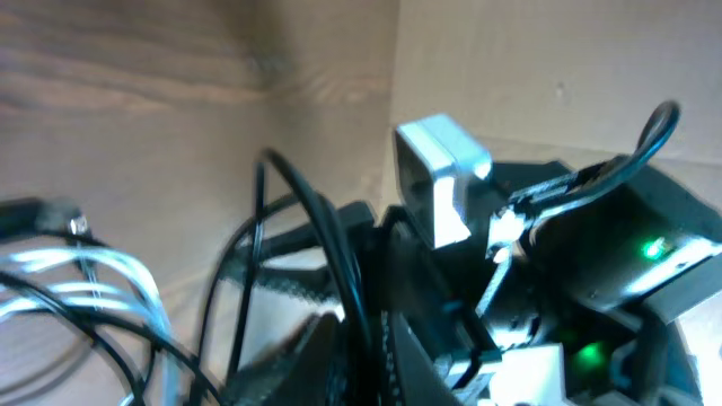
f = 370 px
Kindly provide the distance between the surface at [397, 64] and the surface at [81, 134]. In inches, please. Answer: 28.7in
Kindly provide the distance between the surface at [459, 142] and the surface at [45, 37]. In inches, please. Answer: 9.9in
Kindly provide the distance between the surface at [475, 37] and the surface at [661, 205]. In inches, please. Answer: 29.0in
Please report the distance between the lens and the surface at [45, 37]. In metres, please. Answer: 0.218m
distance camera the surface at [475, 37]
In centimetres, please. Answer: 78.5cm
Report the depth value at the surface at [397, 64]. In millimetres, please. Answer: 862mm
